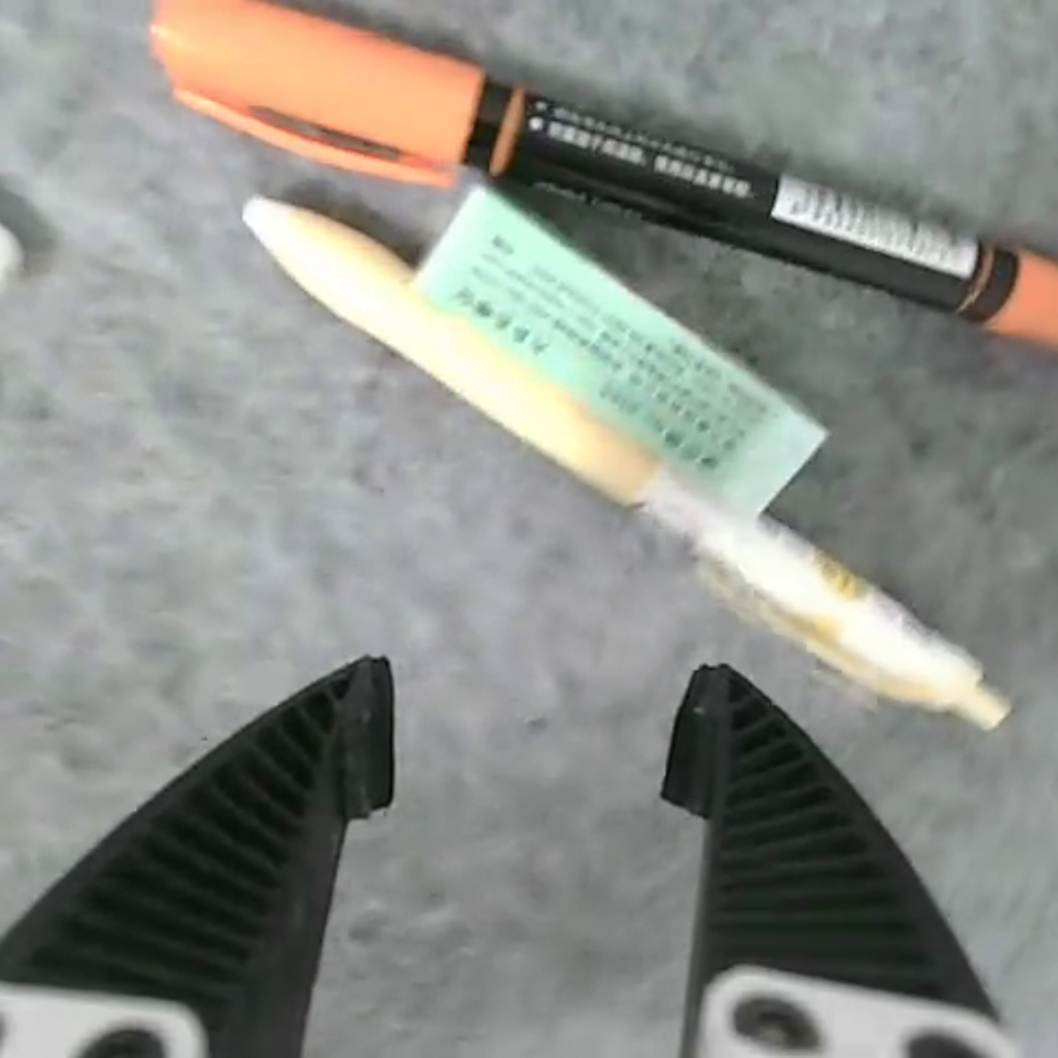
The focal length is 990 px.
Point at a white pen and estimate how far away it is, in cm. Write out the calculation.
Position in the image: (794, 589)
Edge pixels: (248, 207), (993, 726)
Apparent size = sqrt((993 - 248)**2 + (726 - 207)**2) = 908 px
Physical size ~ 14.9 cm
Distance = focal length * physical size / apparent size = 990 * 14.9 / 908 = 16.2 cm
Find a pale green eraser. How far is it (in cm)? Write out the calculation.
Position in the image: (494, 270)
Edge pixels: (445, 233), (793, 473)
Apparent size = sqrt((793 - 445)**2 + (473 - 233)**2) = 423 px
Physical size ~ 6.0 cm
Distance = focal length * physical size / apparent size = 990 * 6.0 / 423 = 14.0 cm
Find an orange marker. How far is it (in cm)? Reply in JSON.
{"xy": [358, 100], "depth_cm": 12.9}
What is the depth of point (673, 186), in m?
0.134
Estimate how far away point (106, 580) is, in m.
0.172
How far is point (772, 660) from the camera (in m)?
0.175
